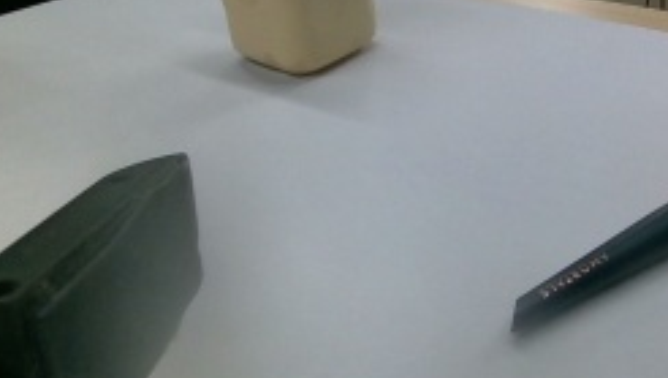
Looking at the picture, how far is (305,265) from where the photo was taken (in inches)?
9.55

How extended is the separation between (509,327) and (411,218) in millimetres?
70

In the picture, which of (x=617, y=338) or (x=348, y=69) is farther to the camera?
(x=348, y=69)

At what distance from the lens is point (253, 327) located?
0.723 feet

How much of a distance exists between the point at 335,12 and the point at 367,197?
15.1 centimetres

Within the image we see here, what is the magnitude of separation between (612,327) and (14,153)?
1.030ft

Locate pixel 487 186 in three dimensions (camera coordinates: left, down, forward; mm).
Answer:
(-71, -1, 265)

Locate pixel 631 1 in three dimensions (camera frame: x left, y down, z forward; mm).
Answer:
(-741, -466, 1346)

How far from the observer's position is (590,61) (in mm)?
351

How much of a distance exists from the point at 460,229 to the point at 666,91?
0.169 metres

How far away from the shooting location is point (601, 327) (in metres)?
0.193

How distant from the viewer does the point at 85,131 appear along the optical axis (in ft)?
1.179

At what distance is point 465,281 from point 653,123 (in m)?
0.150

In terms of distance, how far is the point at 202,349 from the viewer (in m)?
0.216

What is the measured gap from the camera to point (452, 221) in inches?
9.81

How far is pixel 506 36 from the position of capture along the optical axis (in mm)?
399

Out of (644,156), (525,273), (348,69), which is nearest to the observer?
(525,273)

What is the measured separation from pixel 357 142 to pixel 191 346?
13.5 centimetres

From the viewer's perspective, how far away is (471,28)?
41.8cm

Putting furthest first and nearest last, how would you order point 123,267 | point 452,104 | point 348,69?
1. point 348,69
2. point 452,104
3. point 123,267

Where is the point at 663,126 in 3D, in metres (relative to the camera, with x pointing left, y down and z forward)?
(-0.171, -0.032, 0.283)

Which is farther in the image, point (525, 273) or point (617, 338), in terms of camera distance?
point (525, 273)

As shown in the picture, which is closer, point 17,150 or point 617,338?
point 617,338
